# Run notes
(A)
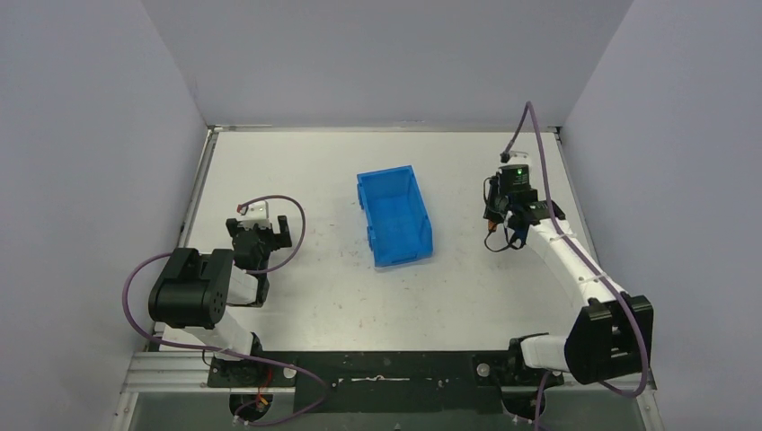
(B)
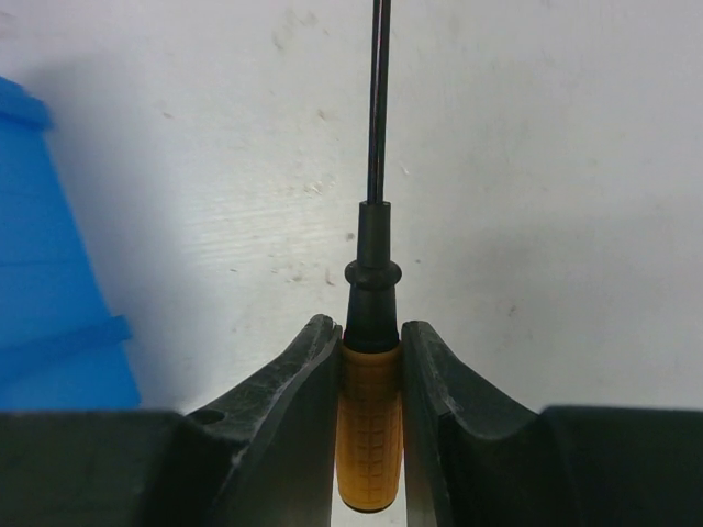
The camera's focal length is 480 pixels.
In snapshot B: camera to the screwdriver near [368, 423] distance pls 12.7 cm
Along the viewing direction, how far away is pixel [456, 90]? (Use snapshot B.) 27.0 cm
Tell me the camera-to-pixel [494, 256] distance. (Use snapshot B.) 27.4 cm
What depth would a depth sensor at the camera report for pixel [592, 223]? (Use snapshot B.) 26.8 cm
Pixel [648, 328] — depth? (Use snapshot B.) 26.9 cm
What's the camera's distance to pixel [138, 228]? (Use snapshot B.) 29.3 cm
